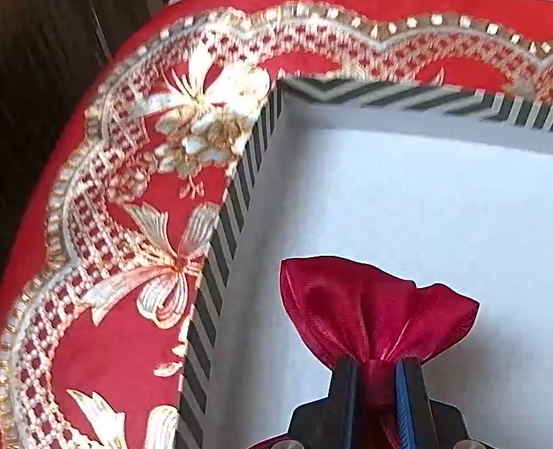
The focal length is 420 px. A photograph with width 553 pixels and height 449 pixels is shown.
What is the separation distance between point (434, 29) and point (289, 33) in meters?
0.095

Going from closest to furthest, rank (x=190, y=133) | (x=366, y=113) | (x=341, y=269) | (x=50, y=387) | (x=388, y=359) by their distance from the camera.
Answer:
(x=388, y=359) < (x=341, y=269) < (x=50, y=387) < (x=366, y=113) < (x=190, y=133)

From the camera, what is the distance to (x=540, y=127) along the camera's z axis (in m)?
0.198

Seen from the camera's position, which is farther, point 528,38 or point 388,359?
point 528,38

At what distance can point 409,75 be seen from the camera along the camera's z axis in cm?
23.8

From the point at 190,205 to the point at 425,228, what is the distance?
0.395 feet

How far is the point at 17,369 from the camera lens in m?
0.182

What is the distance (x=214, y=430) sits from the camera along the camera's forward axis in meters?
0.140

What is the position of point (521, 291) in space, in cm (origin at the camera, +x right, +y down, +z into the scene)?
(10.9, 2.9, 16.6)

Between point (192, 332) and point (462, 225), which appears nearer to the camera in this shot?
point (192, 332)

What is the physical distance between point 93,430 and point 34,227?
0.428ft

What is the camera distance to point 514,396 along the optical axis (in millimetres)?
140

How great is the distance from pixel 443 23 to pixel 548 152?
0.114 m

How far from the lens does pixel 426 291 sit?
0.425 feet

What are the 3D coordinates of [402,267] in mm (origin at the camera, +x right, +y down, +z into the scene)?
(55, 19, 182)

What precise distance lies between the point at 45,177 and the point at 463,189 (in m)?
0.256

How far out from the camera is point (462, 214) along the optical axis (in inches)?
7.63

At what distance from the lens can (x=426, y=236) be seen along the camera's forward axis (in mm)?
189

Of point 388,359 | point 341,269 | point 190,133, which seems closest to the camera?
point 388,359

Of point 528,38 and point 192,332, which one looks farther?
point 528,38

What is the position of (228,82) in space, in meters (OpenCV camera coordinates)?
(-0.034, -0.091, 0.263)

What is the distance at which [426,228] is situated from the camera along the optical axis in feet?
0.629

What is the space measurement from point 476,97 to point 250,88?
0.135 meters
